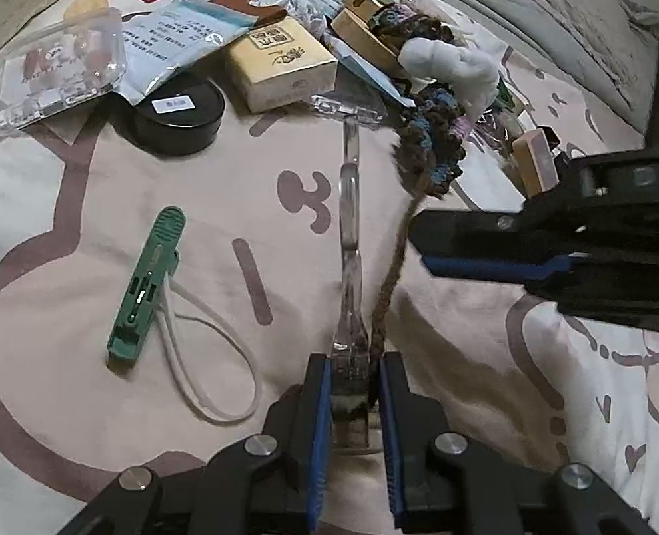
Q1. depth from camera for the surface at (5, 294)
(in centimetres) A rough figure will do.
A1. 11 cm.

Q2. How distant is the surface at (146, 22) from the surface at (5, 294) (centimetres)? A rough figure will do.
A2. 17 cm.

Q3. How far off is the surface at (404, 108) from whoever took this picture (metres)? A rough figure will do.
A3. 0.28 m.

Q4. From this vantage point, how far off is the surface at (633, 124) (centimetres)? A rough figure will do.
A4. 98 cm.

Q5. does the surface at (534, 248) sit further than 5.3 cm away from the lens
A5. Yep.

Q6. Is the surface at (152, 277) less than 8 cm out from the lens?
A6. Nope.

